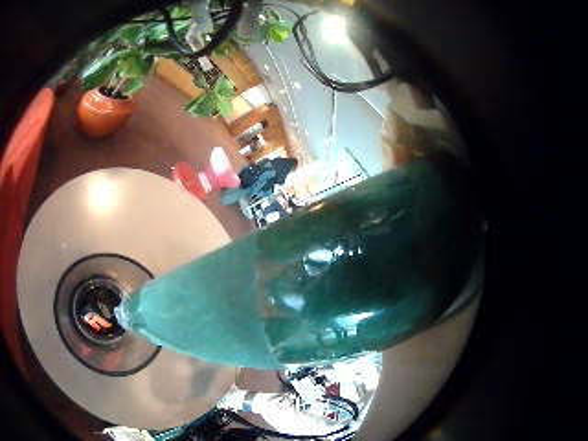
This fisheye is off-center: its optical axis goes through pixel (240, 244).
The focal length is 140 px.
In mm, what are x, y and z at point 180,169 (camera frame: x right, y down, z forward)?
(-550, -700, 1130)

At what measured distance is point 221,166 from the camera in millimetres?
1244

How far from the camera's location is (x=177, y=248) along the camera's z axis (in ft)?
1.521

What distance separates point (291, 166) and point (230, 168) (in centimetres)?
134.3

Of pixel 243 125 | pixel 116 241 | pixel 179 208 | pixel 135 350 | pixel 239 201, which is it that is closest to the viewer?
pixel 135 350

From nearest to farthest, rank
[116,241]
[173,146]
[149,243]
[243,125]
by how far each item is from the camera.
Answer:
1. [116,241]
2. [149,243]
3. [173,146]
4. [243,125]

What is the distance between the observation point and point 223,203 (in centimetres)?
256.9

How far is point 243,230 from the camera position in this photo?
2.877 m

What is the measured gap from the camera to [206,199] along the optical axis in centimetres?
213.7

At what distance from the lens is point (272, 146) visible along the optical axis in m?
5.295

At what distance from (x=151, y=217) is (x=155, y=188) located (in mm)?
138

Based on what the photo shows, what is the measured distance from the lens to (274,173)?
209.4 cm

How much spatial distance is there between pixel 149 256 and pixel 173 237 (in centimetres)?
11.9

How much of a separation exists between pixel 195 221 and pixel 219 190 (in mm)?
2304

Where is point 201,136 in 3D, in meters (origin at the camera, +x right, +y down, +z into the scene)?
(-0.954, -2.670, 2.783)

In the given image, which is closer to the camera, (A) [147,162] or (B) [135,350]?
(B) [135,350]

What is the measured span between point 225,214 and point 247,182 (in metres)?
0.692

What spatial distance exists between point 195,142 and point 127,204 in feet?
9.921

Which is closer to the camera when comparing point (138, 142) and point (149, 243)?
point (149, 243)

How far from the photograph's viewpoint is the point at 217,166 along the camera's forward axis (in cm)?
126.6

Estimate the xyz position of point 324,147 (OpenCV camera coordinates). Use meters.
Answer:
(2.483, -2.849, 3.096)

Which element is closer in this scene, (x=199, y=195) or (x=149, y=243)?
(x=149, y=243)

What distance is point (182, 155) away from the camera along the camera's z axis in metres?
1.923
